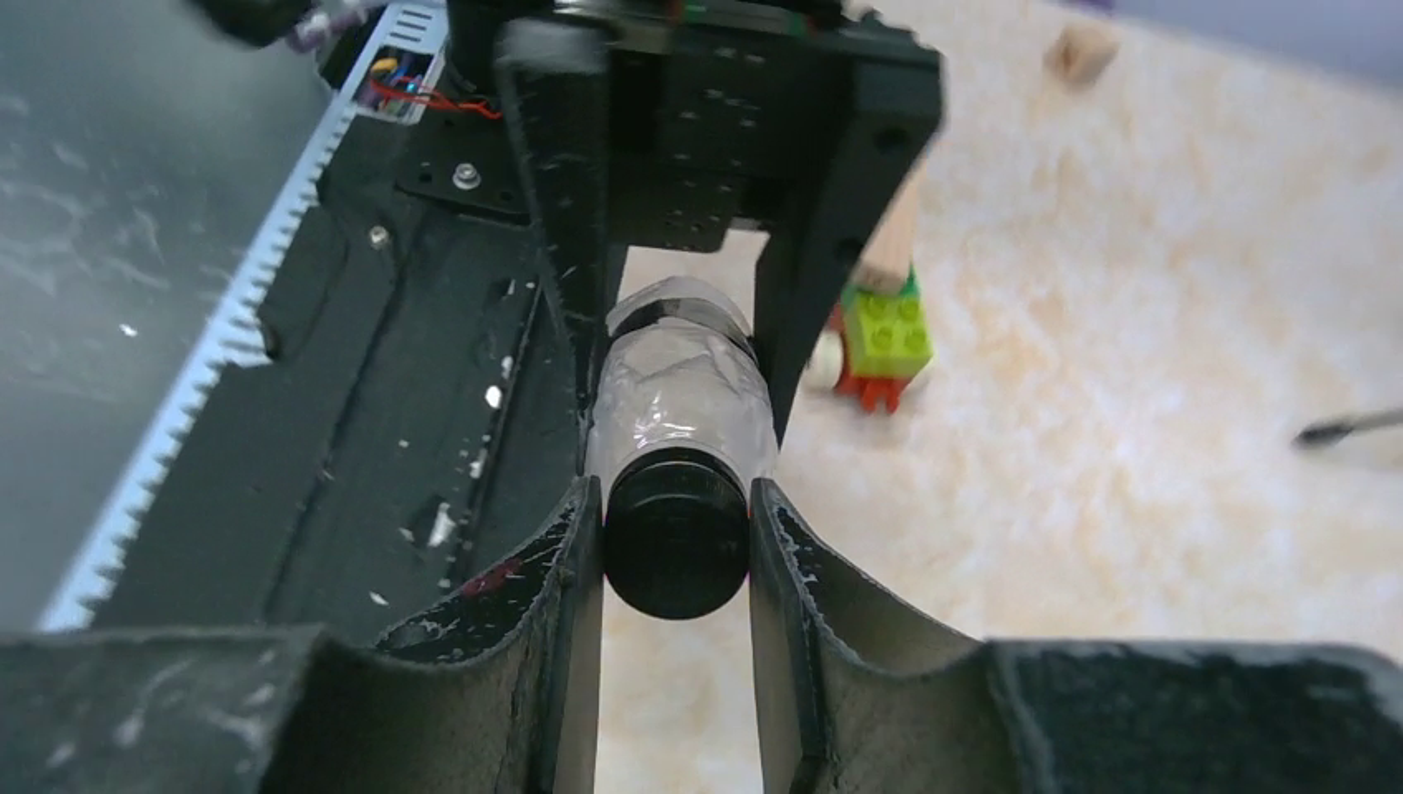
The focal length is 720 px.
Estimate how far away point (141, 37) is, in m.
0.37
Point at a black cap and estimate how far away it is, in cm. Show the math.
Position in the image: (679, 516)
Endpoints: (604, 533), (746, 533)
Span in pixels = 746 - 604 = 142 px
Real span ≈ 2.6 cm
Depth = focal length * real span / span in pixels = 720 * 2.6 / 142 = 13.2 cm
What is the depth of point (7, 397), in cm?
27.4
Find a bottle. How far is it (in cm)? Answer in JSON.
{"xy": [684, 445], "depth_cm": 15.7}
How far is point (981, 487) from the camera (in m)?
0.35
